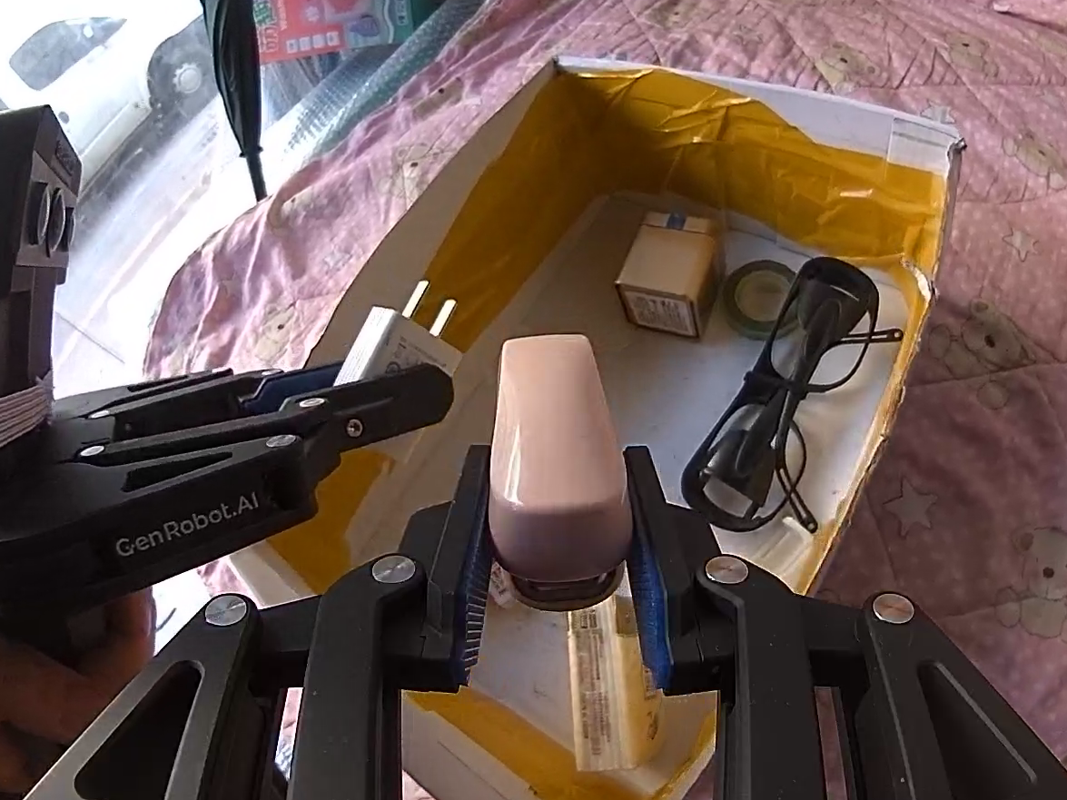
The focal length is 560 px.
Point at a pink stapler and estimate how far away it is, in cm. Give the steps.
Location: (551, 425)
Endpoints: (491, 467), (621, 451)
Size in the image = √((621 − 491)² + (467 − 451)²) = 131 px
True size ≈ 2.3 cm
Distance = focal length × true size ÷ size in the image = 560 × 2.3 ÷ 131 = 9.8 cm
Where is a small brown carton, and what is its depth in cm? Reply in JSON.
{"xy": [669, 275], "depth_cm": 28.0}
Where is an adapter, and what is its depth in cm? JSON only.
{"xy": [392, 348], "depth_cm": 16.7}
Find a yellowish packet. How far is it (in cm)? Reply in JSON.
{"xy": [610, 688], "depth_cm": 17.8}
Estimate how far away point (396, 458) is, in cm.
30.6
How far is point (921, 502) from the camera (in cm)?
21.8
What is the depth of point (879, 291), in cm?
27.6
